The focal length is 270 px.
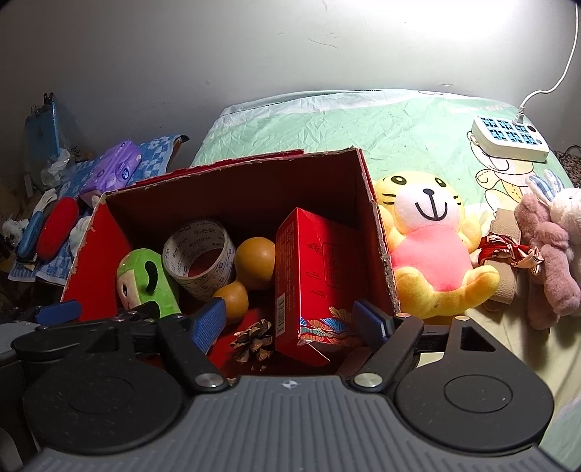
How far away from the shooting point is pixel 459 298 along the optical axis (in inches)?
8.09

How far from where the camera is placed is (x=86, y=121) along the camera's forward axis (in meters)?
0.60

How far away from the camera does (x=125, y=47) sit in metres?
0.44

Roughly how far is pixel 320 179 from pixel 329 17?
400mm

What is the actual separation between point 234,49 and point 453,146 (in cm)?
47.0

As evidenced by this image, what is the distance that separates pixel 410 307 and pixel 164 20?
66.9 centimetres

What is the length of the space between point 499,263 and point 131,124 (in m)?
0.85

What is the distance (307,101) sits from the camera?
51.2 centimetres

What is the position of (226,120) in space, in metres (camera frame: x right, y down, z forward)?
(-0.136, -0.246, 0.532)

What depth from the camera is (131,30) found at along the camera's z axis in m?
0.40

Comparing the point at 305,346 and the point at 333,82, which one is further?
the point at 333,82

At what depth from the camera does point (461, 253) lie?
0.22 metres

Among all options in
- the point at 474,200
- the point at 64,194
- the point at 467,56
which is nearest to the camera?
the point at 474,200

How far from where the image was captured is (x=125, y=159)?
1.581ft

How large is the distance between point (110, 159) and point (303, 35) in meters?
0.47

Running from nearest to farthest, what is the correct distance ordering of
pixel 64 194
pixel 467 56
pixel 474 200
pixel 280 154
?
pixel 280 154
pixel 474 200
pixel 467 56
pixel 64 194

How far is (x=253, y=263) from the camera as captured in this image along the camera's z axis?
0.845 ft

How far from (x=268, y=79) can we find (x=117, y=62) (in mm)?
399

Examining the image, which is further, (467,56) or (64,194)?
(64,194)

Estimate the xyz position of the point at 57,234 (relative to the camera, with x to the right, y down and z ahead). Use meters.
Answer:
(-0.468, -0.002, 0.394)

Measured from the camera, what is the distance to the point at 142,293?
0.23m

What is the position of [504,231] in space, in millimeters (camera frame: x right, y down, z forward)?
(246, -4, 239)

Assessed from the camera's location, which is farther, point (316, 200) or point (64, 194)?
point (64, 194)
